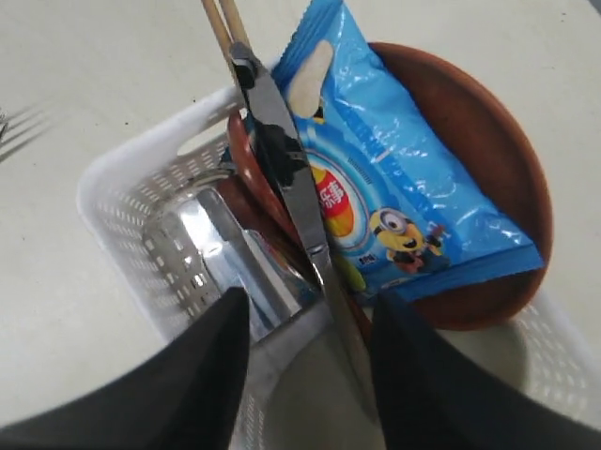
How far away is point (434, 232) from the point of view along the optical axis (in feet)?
0.609

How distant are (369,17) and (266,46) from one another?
7.5cm

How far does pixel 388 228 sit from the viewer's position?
0.201 metres

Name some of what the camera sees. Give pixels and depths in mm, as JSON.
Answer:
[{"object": "steel cup", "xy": [236, 254], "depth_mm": 221}, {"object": "blue snack bag", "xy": [394, 179], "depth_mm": 184}, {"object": "brown plate", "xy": [488, 159], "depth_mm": 174}, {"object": "steel knife", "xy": [283, 159], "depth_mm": 208}]

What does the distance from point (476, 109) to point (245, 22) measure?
18.8cm

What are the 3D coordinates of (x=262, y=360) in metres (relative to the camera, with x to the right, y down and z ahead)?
(-0.021, 0.089, 0.268)

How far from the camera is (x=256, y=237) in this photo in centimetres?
22.6

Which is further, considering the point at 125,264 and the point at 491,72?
the point at 491,72

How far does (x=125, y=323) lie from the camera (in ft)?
0.865

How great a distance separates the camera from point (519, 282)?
0.611 ft

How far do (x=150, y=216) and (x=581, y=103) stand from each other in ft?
0.982

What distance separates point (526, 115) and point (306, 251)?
200 mm

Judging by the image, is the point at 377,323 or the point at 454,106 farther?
the point at 454,106

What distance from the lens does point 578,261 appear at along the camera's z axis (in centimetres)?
30.7

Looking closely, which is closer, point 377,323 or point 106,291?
point 377,323

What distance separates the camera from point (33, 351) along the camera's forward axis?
25.6cm

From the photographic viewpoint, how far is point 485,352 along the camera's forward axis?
28.7cm

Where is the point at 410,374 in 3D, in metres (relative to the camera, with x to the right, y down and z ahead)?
(0.020, 0.031, 0.086)
